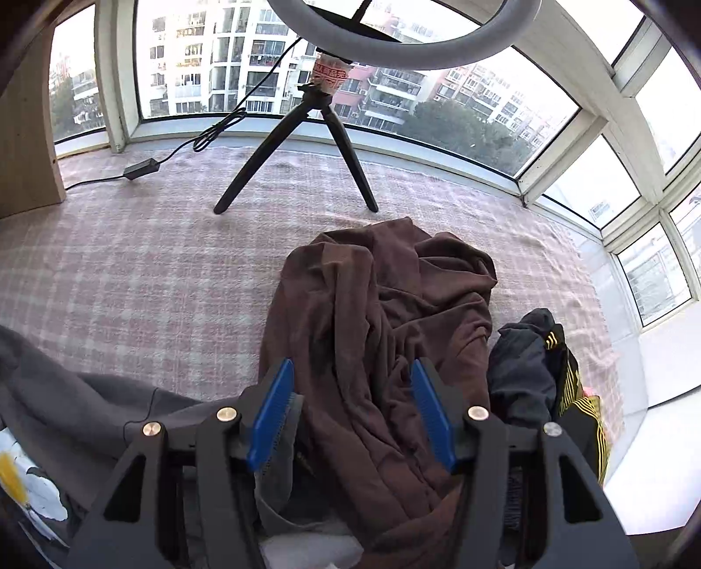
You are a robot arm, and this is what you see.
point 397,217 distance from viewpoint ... 360 mm.
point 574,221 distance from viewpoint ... 627 mm.
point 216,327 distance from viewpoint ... 229 mm.
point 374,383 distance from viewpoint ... 229 mm.
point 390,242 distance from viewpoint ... 306 mm.
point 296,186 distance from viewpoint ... 332 mm.
